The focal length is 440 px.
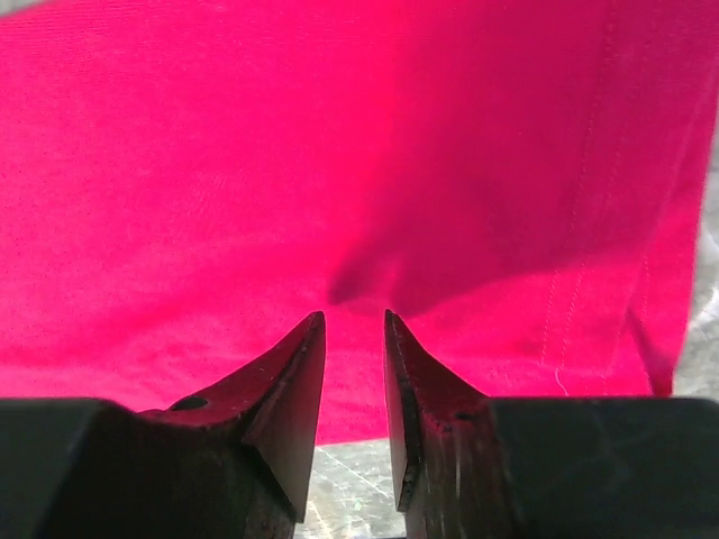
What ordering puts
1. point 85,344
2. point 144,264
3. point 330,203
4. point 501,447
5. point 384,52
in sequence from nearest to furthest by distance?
1. point 501,447
2. point 384,52
3. point 330,203
4. point 144,264
5. point 85,344

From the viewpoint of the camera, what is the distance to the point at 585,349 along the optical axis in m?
0.15

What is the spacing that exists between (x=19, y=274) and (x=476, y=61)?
0.17 m

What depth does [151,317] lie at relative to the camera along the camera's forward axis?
0.557 ft

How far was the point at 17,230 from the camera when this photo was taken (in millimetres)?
148

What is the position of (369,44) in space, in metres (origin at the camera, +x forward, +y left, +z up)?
(0.098, 0.000, 0.050)

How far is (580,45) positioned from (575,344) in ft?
0.32

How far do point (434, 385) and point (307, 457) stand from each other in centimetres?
4.7

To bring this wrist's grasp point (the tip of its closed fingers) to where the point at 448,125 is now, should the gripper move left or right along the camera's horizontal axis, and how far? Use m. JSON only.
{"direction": "right", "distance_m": 0.025}

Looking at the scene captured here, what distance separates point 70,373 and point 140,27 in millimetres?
164

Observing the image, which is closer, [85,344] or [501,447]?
[501,447]

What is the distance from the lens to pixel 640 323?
0.15 m

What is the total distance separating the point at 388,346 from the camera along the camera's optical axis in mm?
121

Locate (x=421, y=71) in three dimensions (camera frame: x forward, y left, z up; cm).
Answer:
(10.1, -1.2, 4.5)

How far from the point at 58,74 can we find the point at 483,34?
104 mm

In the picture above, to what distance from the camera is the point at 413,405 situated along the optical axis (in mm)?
74

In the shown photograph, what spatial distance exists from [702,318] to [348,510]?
0.27 m

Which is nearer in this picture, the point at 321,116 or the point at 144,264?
the point at 321,116

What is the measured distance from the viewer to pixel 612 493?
0.097ft

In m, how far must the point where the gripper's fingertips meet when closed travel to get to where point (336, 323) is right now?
0.02

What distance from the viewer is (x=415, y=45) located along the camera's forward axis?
0.319ft

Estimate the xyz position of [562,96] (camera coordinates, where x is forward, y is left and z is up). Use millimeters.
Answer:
(101, -45, 40)

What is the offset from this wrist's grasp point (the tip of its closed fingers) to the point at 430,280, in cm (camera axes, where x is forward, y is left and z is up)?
(-0.4, -2.6, 1.4)

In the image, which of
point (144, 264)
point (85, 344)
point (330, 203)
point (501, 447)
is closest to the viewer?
point (501, 447)

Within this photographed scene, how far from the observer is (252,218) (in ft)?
0.44

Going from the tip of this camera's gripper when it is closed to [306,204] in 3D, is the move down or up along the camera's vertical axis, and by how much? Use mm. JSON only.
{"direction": "up", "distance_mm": 37}

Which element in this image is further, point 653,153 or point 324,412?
point 324,412
